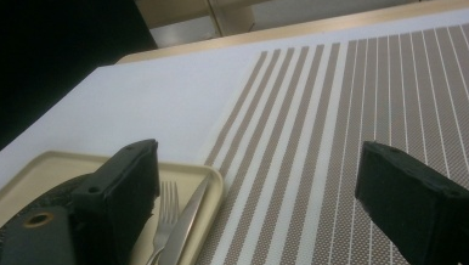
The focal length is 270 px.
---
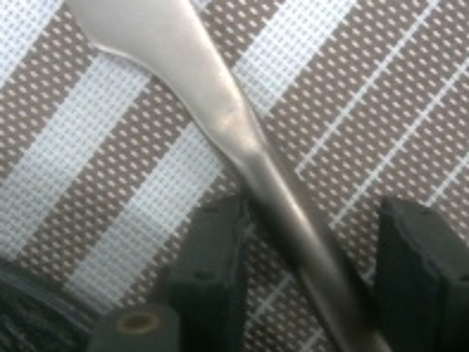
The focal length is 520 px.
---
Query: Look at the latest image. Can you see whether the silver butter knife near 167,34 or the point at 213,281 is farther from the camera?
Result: Probably the silver butter knife near 167,34.
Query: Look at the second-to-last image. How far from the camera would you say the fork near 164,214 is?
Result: It's roughly 10.5 inches from the lens.
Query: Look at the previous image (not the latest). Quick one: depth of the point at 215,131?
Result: 13.5 inches.
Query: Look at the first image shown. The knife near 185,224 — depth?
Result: Its depth is about 9.6 inches.
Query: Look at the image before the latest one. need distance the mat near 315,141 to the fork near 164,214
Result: Straight line: 6.7 inches.
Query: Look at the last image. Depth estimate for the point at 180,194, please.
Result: The camera is 4.5 inches from the point at 180,194.
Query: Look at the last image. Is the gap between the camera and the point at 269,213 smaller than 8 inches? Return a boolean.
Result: true
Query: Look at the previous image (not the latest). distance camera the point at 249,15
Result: Around 84.8 inches.
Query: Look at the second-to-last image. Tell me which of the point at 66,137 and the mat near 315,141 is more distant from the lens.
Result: The point at 66,137.
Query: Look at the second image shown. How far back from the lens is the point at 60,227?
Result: Estimated at 4.6 inches.
